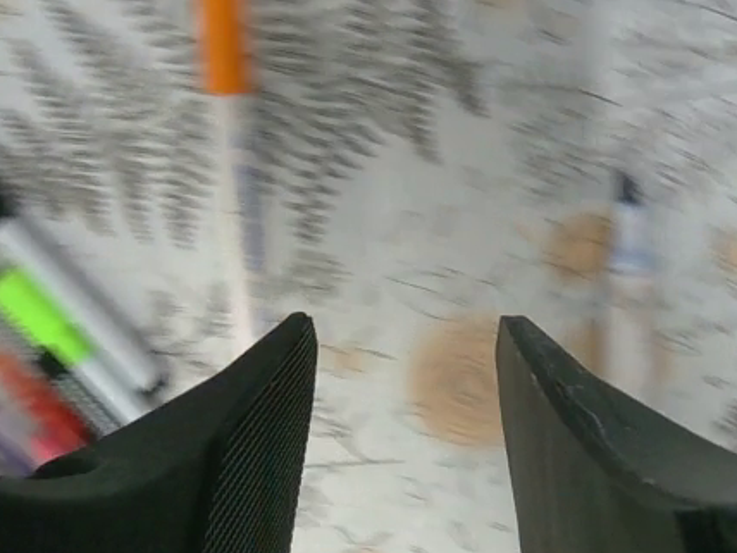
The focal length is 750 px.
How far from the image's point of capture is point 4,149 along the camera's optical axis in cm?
22.9

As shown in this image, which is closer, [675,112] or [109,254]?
[675,112]

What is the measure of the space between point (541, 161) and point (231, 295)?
10.4cm

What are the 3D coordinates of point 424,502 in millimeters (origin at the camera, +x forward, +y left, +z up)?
(254, -19, -76)

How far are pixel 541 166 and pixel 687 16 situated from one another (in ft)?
0.18

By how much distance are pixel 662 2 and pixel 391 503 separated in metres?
0.18

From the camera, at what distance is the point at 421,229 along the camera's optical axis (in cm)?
22.2

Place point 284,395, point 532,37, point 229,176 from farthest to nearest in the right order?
point 229,176 > point 532,37 > point 284,395

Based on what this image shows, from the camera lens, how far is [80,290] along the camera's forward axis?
23.9 centimetres

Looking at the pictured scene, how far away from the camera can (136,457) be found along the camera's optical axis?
0.08 m

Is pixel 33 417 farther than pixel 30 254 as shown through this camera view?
Yes

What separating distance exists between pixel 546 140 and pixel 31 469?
0.661ft

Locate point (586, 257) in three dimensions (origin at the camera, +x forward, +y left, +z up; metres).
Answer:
(0.219, -0.065, 0.006)

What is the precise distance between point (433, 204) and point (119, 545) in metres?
0.17

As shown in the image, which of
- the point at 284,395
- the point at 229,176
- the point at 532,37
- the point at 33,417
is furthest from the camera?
the point at 33,417

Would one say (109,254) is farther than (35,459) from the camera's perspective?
No

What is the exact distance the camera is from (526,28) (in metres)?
0.20

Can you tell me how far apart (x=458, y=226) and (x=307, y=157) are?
0.05 m

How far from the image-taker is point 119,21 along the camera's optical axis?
0.21 meters

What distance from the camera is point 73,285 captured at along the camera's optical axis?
238mm

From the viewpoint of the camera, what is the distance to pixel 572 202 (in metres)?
0.21

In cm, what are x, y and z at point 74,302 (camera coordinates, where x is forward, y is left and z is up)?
(23.7, 9.1, -0.8)

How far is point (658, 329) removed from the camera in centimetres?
22.4
